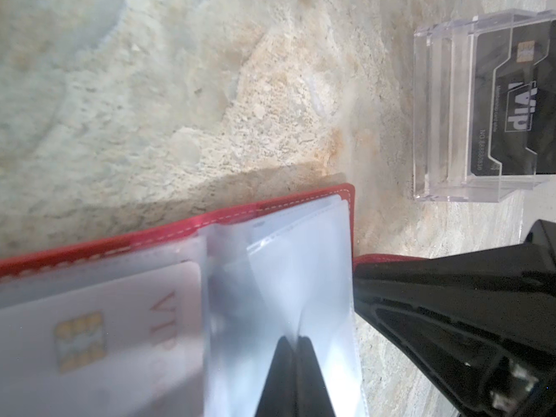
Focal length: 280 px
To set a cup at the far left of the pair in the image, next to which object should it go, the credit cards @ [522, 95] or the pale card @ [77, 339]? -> the pale card
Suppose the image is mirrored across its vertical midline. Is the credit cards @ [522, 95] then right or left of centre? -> left
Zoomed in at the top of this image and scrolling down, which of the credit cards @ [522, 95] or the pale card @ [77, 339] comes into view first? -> the credit cards
